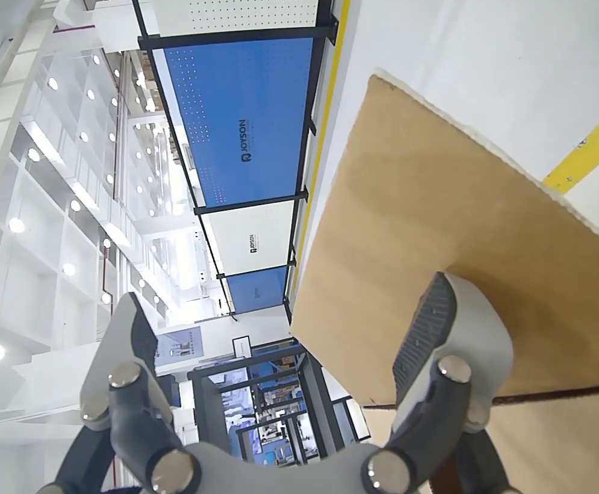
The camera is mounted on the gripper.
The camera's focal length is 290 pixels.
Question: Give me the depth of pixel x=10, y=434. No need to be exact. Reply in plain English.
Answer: By my estimate, pixel x=10, y=434 is 281 cm from the camera.

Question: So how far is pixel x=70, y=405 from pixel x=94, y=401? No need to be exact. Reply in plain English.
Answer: Between pixel x=70, y=405 and pixel x=94, y=401, the distance is 421 cm.

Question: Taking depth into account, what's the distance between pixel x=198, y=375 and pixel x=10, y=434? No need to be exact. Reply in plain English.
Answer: The distance of pixel x=198, y=375 from pixel x=10, y=434 is about 394 cm.

